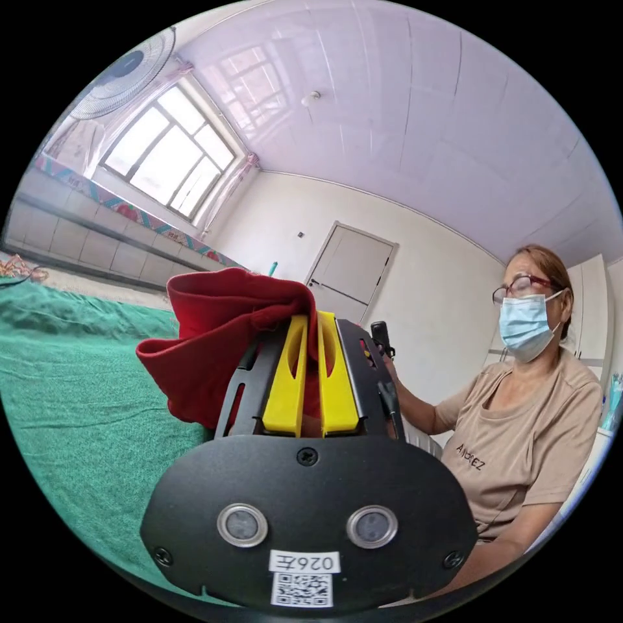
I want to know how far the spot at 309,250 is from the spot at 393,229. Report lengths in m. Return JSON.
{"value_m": 2.08}
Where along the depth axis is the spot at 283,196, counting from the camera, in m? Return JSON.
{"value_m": 4.38}
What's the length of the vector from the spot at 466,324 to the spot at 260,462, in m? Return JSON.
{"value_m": 4.65}
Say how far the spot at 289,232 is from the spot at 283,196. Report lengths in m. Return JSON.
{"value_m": 1.24}
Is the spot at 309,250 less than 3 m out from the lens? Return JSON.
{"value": false}
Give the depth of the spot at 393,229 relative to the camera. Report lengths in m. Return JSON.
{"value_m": 3.80}
